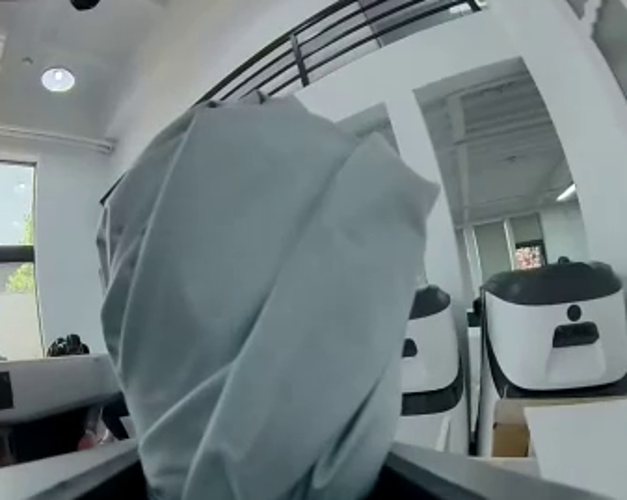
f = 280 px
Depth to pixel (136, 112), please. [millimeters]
3903 millimeters
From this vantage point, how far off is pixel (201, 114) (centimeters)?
7.2 centimeters
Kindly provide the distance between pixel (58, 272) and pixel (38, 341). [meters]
1.246 meters
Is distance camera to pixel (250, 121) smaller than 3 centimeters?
No
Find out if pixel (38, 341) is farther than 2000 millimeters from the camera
Yes
